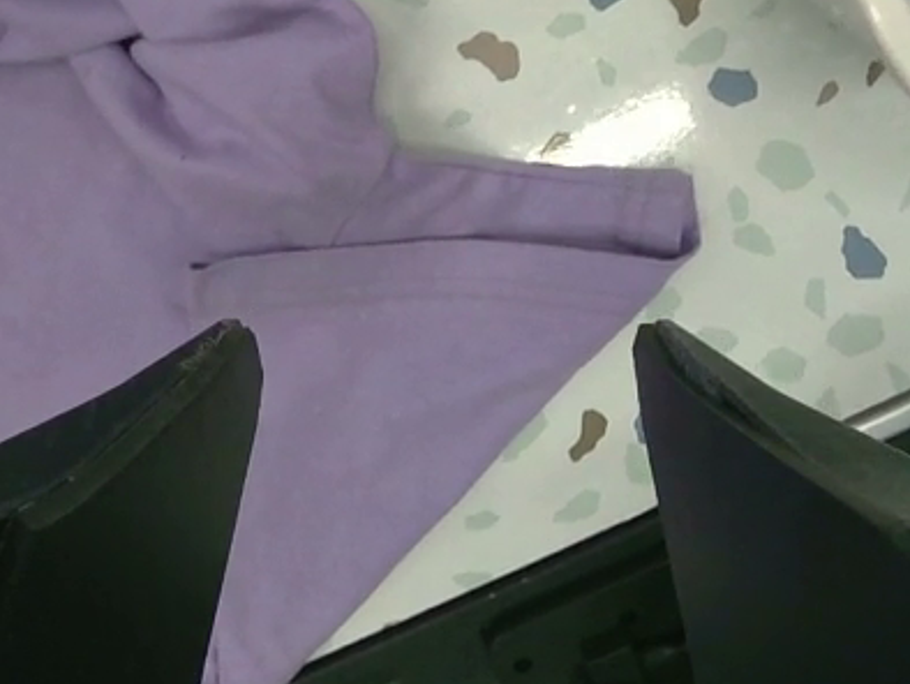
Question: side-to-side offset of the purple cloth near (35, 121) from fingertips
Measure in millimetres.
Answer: Close to 123 mm left.

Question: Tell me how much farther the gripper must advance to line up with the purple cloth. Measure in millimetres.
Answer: Roughly 117 mm.

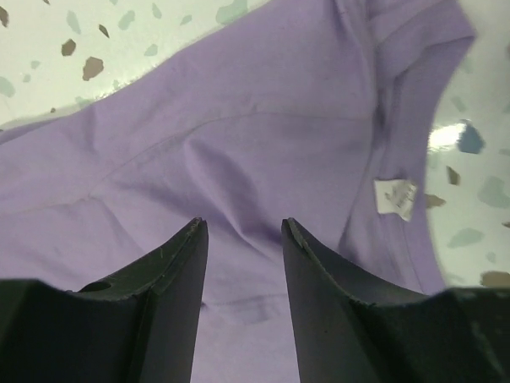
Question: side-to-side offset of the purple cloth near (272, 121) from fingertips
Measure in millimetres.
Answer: Close to 17 mm right.

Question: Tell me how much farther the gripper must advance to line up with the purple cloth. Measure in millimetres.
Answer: Roughly 82 mm.

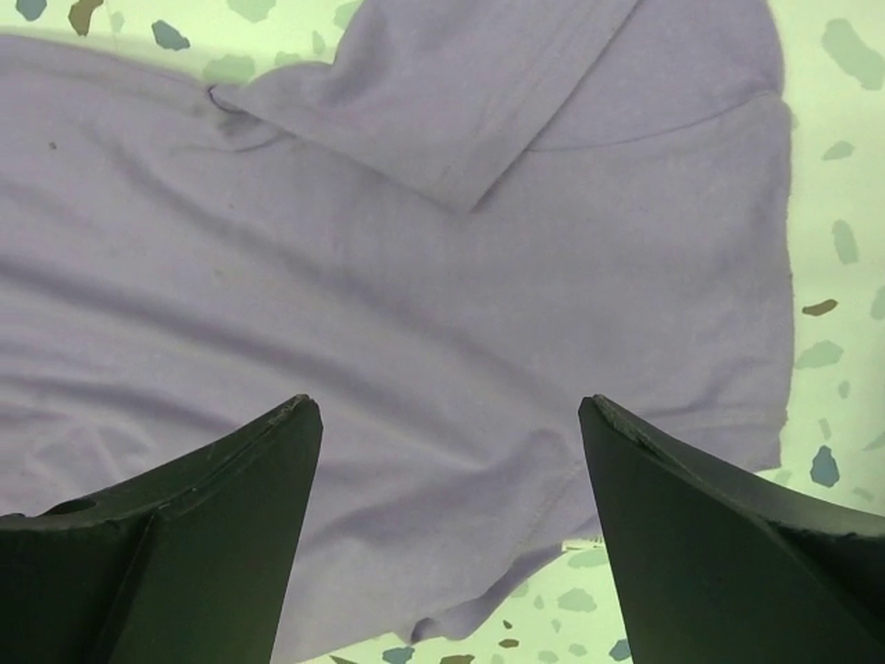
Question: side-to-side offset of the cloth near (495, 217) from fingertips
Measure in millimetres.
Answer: Close to 19 mm right.

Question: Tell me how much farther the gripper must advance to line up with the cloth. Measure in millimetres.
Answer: Roughly 104 mm.

